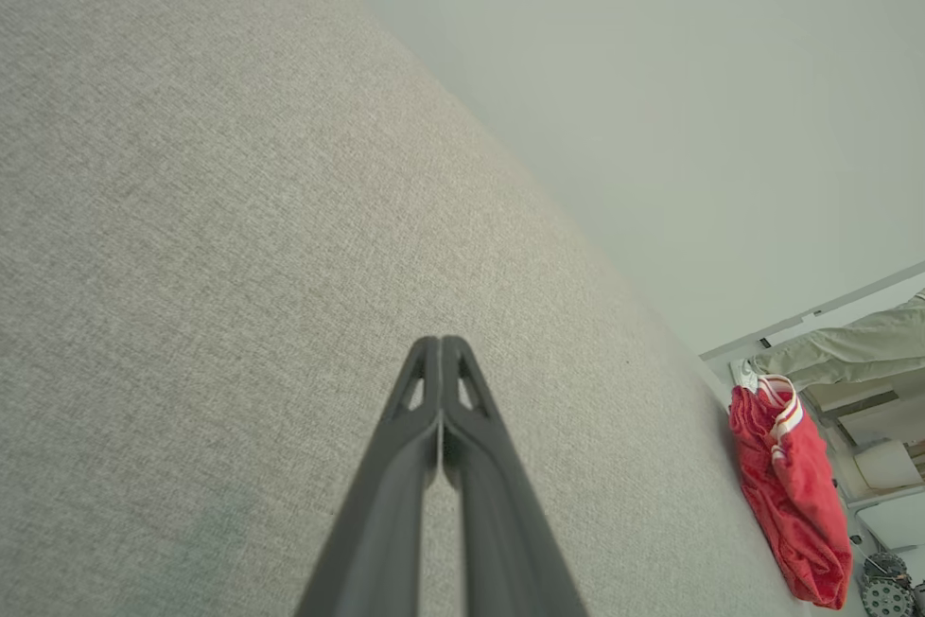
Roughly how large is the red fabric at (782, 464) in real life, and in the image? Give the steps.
Physical span: about 21.8 cm
Edge pixels: (760, 381), (821, 606)
Span in the image = sqrt((821 - 760)^2 + (606 - 381)^2) = 233 px
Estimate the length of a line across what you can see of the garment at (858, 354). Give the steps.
Physical span: about 30.2 cm
Edge pixels: (850, 324), (865, 380)
Span in the image = sqrt((865 - 850)^2 + (380 - 324)^2) = 58 px
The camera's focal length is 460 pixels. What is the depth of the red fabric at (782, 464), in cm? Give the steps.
Distance from the camera = focal length * physical span / span in the image = 460 * 21.8 / 233 = 43.0 cm
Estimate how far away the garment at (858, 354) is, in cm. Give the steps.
Distance from the camera = focal length * physical span / span in the image = 460 * 30.2 / 58 = 239.5 cm
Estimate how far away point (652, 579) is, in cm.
27.1
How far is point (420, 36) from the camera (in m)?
0.66
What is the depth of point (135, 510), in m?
0.13
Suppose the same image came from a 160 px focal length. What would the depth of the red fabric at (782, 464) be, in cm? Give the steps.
Distance from the camera = focal length * physical span / span in the image = 160 * 21.8 / 233 = 15.0 cm
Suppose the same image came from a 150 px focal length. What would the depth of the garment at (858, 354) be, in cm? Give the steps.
Distance from the camera = focal length * physical span / span in the image = 150 * 30.2 / 58 = 78.1 cm
